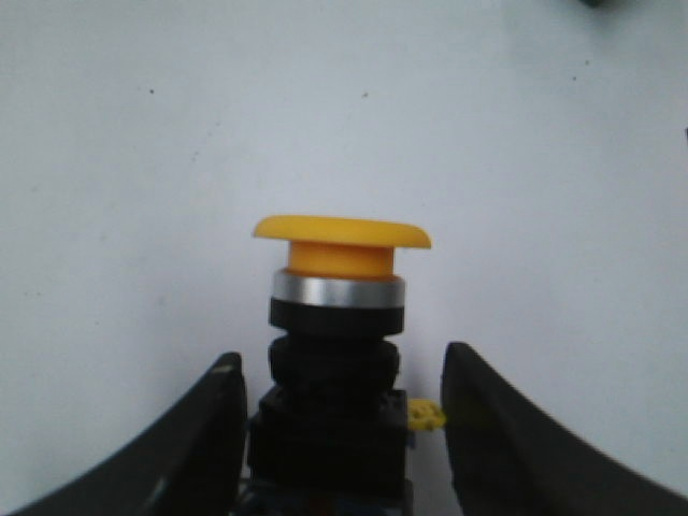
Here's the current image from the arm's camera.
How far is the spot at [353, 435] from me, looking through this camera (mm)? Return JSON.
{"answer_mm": 100}
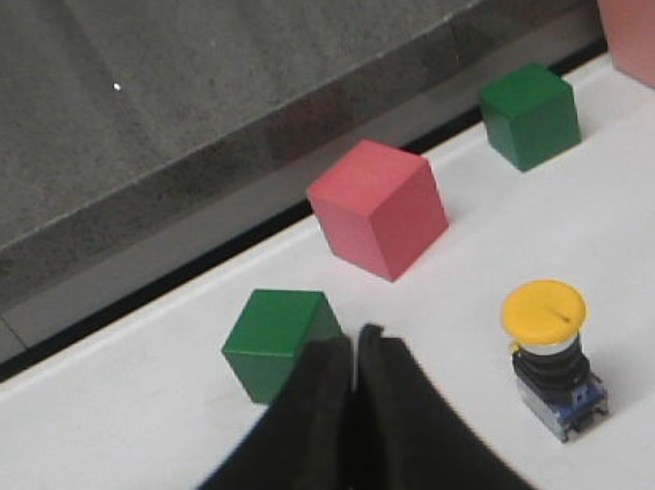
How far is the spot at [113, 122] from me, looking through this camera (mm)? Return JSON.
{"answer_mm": 605}
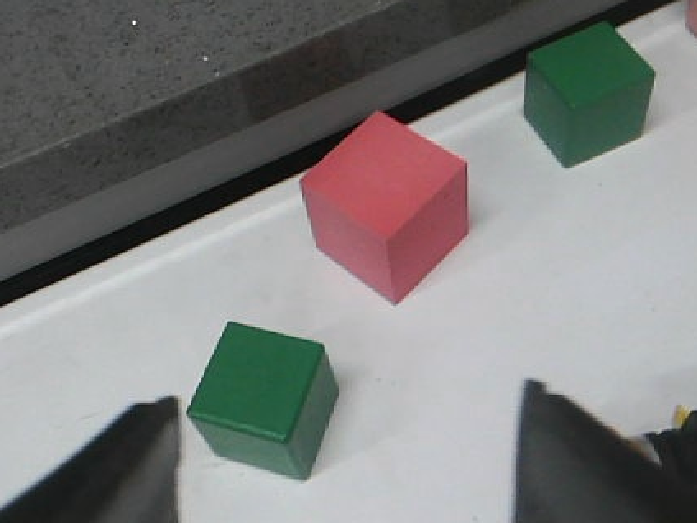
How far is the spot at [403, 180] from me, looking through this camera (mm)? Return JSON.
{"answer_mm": 395}
